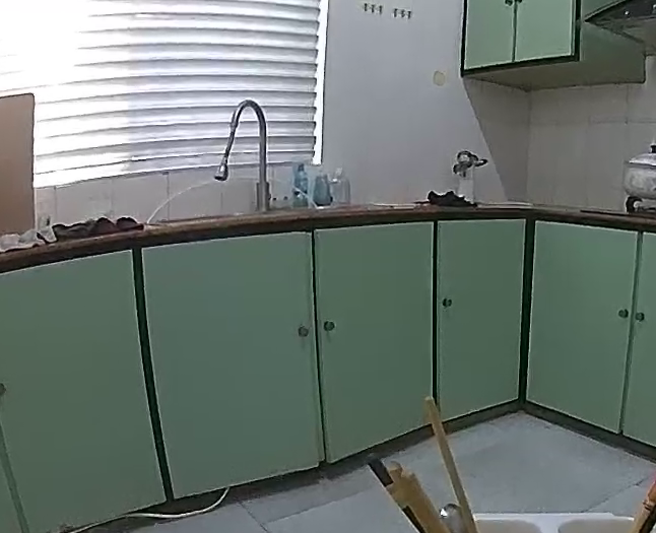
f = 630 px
How far does pixel (x=47, y=279) lie from the point of view of this shot?
[a] 0.69 m [b] 2.89 m [c] 1.42 m [d] 5.91 m

c

how far apart pixel (x=130, y=464) and pixel (x=436, y=453)
[a] 0.59 m [b] 0.97 m

b

what depth is pixel (x=186, y=526) at
[a] 1.57 m [b] 3.12 m

a

Of pixel (x=577, y=215) and pixel (x=130, y=464), is the latter farther from the camera?
[a] No [b] Yes

a

From where this photo was taken, how far away is pixel (x=544, y=86)?
[a] 1.35 m [b] 2.68 m

b

How much larger is the depth of pixel (x=527, y=185) than that of pixel (x=436, y=453)?
[a] 0.95 m [b] 1.99 m

a

Estimate how far pixel (x=47, y=279) lies from pixel (x=544, y=86) in the physical scene.
[a] 4.64 m [b] 2.23 m [c] 20.12 m [d] 9.66 m

b

